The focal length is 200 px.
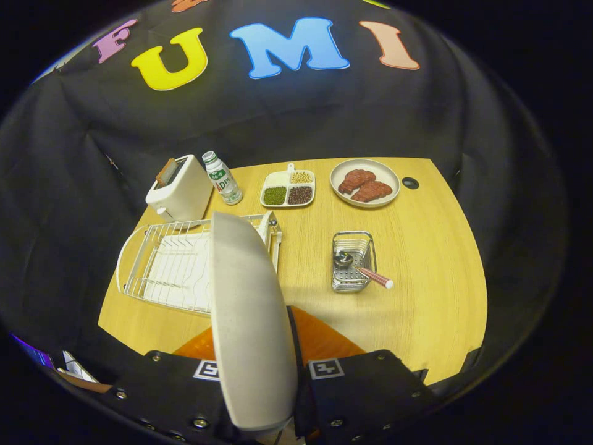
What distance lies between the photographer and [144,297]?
401 mm

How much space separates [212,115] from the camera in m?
0.585

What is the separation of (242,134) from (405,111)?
2.040ft

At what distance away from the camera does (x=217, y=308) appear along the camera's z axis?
6.7 cm

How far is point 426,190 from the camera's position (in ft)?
1.622

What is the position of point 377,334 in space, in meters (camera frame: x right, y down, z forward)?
(0.160, 0.234, 0.304)

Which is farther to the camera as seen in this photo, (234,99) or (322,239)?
(234,99)

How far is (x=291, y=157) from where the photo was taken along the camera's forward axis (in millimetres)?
774

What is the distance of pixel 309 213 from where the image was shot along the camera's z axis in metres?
0.513

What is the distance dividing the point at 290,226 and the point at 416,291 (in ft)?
1.116

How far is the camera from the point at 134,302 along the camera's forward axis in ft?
1.332

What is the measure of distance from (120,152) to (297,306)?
1043mm

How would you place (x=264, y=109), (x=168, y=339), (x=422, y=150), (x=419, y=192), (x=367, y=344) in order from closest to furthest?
(x=367, y=344) < (x=168, y=339) < (x=419, y=192) < (x=264, y=109) < (x=422, y=150)

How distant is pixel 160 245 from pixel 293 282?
419mm

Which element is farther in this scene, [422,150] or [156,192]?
[422,150]

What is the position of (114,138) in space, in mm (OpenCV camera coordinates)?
(-797, -460, 551)

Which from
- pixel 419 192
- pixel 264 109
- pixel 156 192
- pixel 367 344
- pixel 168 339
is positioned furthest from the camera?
pixel 264 109

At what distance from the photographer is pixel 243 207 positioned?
564mm

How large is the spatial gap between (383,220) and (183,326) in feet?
1.829

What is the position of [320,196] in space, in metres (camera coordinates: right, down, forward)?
(0.065, -0.080, 0.543)

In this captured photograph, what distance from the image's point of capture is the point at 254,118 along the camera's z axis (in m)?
0.617

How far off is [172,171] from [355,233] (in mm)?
525
